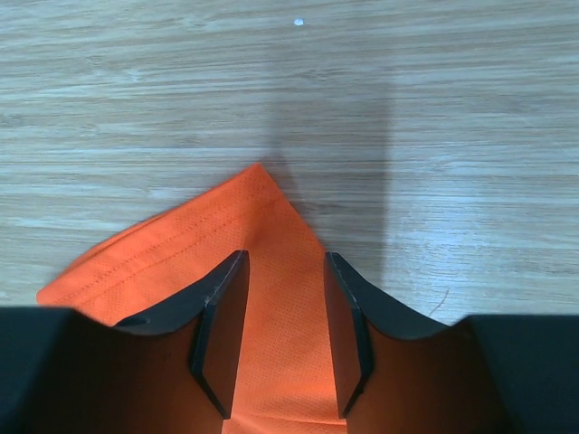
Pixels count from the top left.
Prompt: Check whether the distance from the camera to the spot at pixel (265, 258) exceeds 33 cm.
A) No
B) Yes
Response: A) No

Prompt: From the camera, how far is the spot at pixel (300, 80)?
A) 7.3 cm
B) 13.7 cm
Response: B) 13.7 cm

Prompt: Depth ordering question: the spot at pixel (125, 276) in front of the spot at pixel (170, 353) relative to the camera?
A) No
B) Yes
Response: A) No

